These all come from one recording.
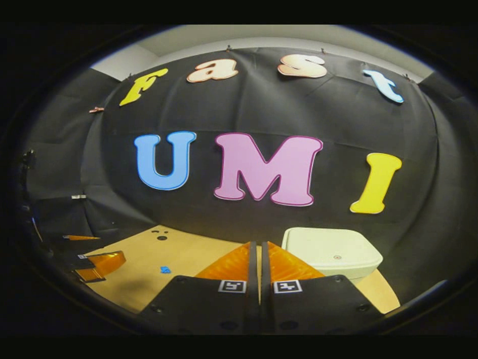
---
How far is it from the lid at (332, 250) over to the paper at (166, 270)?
62.9 centimetres.
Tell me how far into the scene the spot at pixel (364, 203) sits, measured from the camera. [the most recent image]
46.2 centimetres.
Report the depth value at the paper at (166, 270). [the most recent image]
52.5 centimetres.
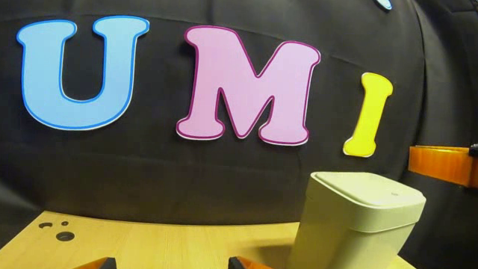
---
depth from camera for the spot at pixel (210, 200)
63.4 centimetres.
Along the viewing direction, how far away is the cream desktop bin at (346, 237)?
32.2 centimetres.
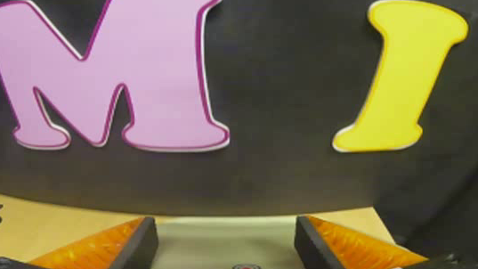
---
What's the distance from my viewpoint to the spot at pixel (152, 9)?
27.8 centimetres.
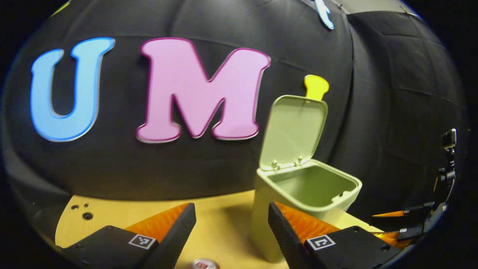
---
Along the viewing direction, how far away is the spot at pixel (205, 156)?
46.7 centimetres.
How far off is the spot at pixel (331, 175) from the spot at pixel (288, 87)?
33.9 centimetres.
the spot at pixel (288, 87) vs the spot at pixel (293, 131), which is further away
The spot at pixel (288, 87).
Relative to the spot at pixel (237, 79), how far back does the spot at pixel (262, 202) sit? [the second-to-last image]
16.9 centimetres.
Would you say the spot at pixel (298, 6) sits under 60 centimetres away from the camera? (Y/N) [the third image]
Y.
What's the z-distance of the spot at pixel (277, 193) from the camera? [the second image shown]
68.8 centimetres.
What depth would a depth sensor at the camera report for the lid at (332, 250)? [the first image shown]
25.9 centimetres.
